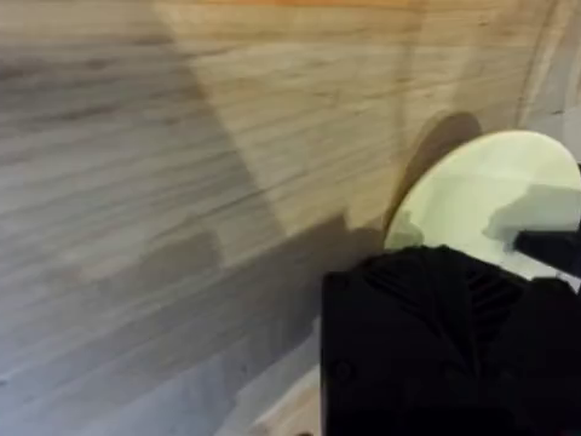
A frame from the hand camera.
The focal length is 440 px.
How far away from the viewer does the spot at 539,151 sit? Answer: Estimated at 0.189 m.
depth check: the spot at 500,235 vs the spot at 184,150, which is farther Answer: The spot at 500,235 is the more distant one.
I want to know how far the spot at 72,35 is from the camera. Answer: Somewhere near 0.084 m.
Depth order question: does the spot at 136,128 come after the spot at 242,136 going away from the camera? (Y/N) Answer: N
